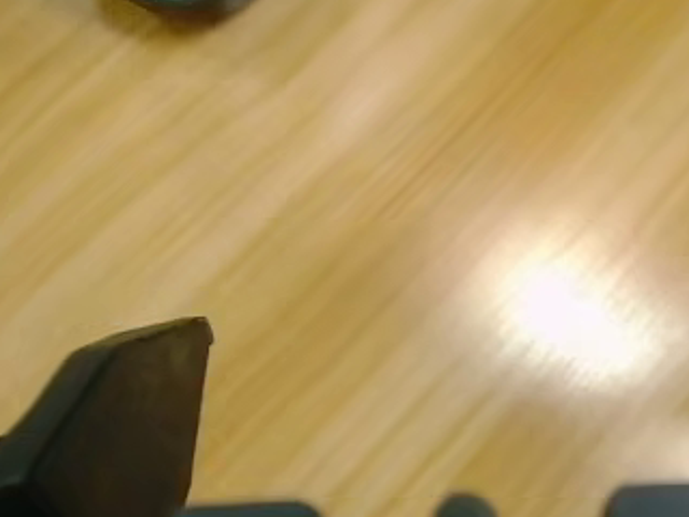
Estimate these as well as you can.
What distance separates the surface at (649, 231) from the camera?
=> 28.2 cm
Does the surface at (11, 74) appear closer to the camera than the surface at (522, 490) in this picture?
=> No
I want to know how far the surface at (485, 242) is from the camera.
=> 28.1 cm
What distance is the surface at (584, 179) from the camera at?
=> 28.9 cm
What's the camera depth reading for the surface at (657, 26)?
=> 30.9 cm
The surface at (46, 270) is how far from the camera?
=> 27.7 cm
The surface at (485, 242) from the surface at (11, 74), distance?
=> 20.5 cm
